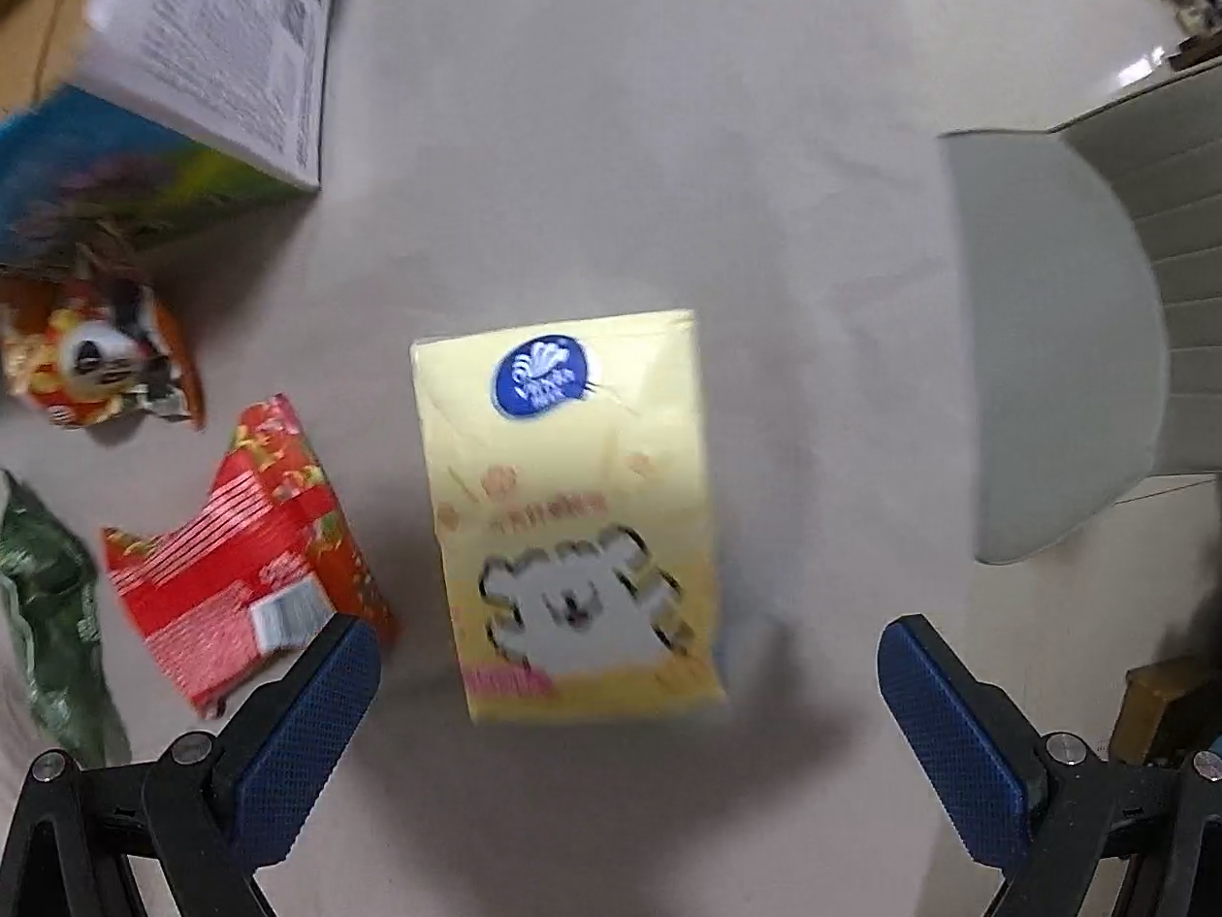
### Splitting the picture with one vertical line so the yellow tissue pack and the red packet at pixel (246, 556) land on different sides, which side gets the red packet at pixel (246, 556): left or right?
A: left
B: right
A: left

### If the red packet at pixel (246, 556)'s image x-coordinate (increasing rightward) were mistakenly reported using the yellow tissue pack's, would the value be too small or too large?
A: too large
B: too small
A: too large

